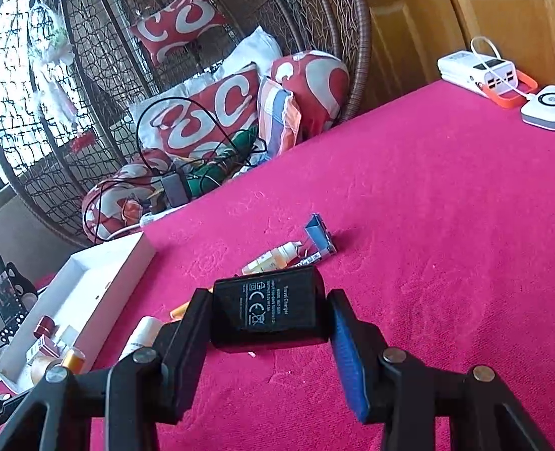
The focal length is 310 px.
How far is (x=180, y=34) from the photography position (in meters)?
0.852

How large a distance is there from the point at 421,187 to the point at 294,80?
30.9cm

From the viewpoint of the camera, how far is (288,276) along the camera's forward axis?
119mm

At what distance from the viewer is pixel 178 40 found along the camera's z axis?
2.862ft

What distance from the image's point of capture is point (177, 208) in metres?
0.580

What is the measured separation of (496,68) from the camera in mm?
306

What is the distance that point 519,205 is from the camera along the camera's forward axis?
0.197 metres

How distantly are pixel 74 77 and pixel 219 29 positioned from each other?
53.5 cm

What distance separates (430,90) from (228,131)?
1.925ft

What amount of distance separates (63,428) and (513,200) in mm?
301

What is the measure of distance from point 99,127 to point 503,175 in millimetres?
1082

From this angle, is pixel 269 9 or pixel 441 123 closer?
pixel 441 123

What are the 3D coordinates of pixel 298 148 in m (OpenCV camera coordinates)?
(0.034, -0.128, 0.502)

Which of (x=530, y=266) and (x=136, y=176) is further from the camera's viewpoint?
(x=136, y=176)

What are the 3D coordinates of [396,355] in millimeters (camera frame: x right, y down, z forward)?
(33, 36, 77)

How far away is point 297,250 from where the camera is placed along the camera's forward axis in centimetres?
28.3

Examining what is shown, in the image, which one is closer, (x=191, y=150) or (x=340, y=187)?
(x=340, y=187)

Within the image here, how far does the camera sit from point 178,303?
0.328 meters

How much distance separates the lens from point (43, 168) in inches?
26.82

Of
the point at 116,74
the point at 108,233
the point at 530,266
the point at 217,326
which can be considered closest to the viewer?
the point at 217,326

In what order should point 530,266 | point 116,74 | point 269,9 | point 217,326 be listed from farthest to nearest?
point 116,74 > point 269,9 > point 530,266 > point 217,326

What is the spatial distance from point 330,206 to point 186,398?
28.3cm

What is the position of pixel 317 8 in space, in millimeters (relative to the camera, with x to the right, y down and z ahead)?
(107, -552, 651)
